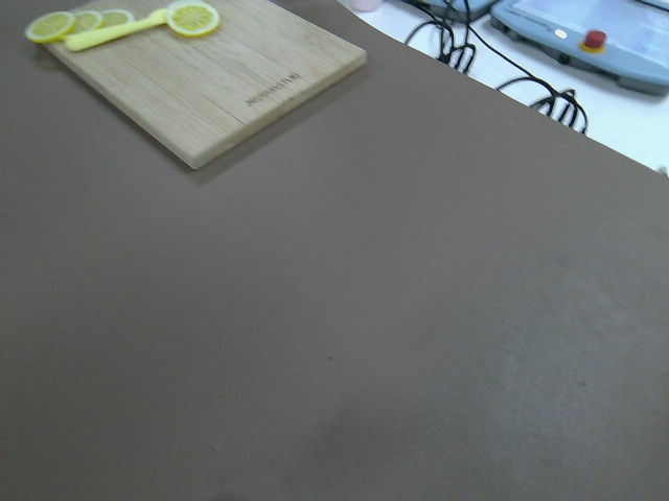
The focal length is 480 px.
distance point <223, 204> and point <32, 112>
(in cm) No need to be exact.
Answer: approx. 25 centimeters
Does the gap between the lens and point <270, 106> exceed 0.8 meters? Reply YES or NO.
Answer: NO
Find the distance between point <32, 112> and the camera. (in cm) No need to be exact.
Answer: approx. 50 centimeters
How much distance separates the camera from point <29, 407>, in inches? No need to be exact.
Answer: approx. 13 inches
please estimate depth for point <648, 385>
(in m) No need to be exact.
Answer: approx. 0.33 meters
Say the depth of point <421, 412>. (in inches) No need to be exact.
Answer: approx. 13 inches
